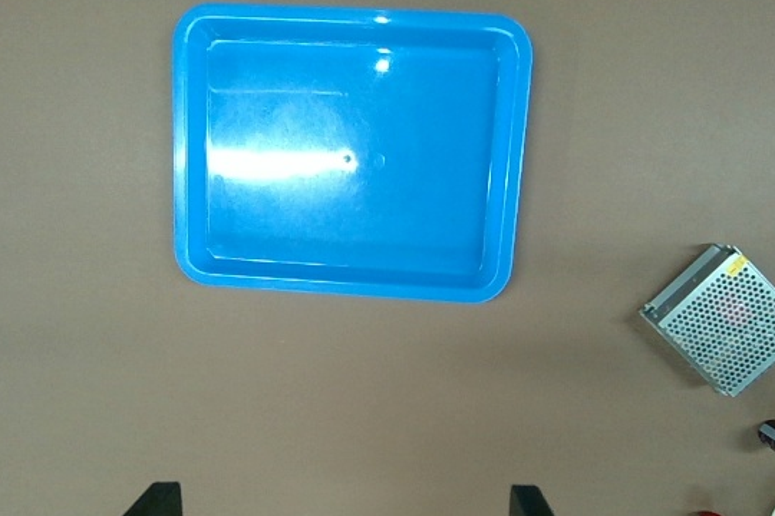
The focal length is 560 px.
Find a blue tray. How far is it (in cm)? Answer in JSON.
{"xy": [349, 141], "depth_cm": 54.8}
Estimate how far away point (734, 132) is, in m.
0.525
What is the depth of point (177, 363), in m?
0.603
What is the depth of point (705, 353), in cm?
53.0
